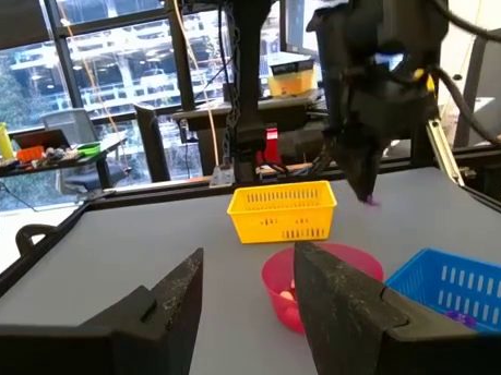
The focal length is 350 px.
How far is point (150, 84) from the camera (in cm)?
346.4
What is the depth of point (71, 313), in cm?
43.9
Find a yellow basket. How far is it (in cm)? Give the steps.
Location: (278, 213)
Edges: (231, 216), (333, 209)
Apparent span = √((333 − 231)² + (216 − 209)²) = 102 px
Physical span ≈ 14.4 cm
Distance from the camera = focal length × physical span / apparent span = 350 × 14.4 / 102 = 49.4 cm
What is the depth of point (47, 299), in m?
0.479
